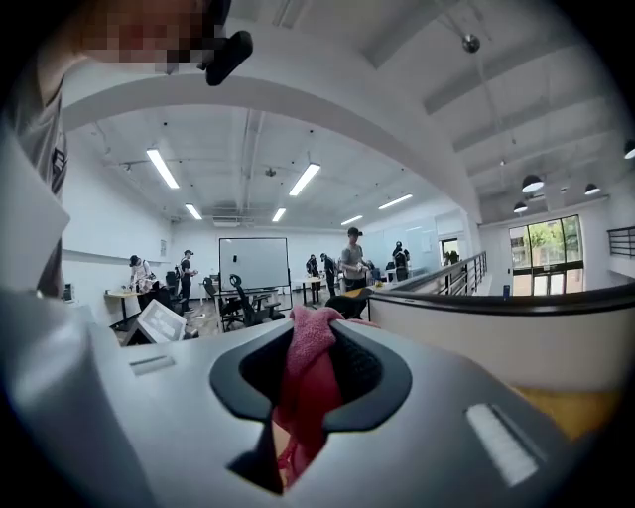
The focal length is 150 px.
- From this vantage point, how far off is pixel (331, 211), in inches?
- 245.4 inches
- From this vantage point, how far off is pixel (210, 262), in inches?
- 181.8 inches
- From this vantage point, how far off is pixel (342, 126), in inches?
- 36.0 inches
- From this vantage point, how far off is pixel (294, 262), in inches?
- 211.5 inches
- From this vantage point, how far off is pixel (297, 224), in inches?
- 242.5 inches
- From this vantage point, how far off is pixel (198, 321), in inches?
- 106.8 inches
